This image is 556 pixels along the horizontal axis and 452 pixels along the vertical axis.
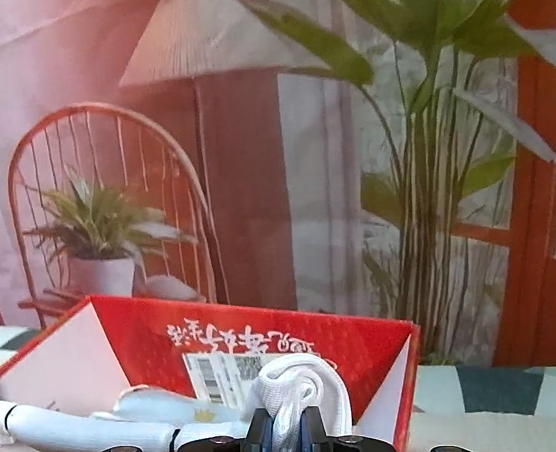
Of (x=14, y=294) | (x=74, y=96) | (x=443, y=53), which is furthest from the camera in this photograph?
(x=14, y=294)

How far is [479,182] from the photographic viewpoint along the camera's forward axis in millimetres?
491

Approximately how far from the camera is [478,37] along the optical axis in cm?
44.0

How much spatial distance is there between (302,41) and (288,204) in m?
0.208

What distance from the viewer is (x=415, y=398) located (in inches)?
16.30

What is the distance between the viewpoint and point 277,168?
0.568 metres

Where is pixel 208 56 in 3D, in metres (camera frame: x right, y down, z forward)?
(-0.087, -0.217, 0.540)

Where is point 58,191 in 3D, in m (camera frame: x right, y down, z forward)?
(-0.358, -0.069, 0.677)

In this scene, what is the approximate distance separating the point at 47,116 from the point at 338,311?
0.540 metres

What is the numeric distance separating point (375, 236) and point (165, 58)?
1.173ft

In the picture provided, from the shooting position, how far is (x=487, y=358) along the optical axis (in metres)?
0.544

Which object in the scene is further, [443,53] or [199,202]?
[199,202]

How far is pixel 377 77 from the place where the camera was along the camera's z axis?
0.494 meters

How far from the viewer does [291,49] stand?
510mm

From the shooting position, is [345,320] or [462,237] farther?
[462,237]

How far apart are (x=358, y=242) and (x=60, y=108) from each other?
19.17 inches

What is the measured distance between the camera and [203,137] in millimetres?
579

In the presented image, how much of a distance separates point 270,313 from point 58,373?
0.651ft

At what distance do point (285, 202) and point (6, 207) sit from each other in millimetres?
528

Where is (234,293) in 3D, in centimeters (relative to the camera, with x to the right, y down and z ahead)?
(-6.5, 9.9, 65.8)

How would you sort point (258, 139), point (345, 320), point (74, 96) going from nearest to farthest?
point (345, 320), point (258, 139), point (74, 96)

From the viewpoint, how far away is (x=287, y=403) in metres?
0.125
